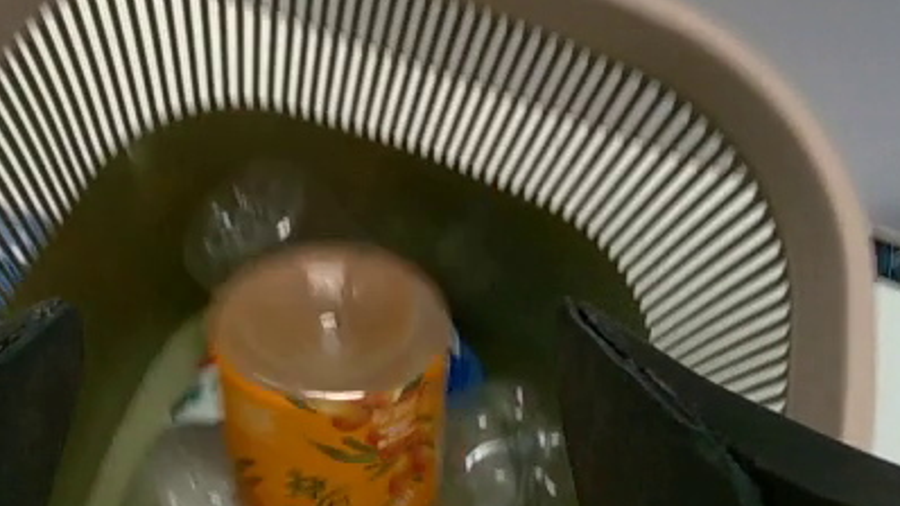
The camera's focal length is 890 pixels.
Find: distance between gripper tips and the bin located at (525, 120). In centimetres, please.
17.6 centimetres.
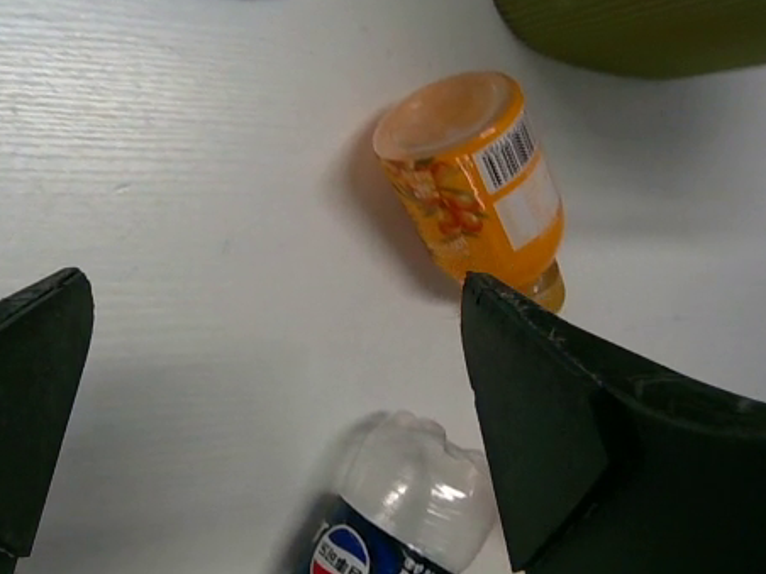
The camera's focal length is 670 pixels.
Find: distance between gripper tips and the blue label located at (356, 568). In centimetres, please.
15.8 centimetres.
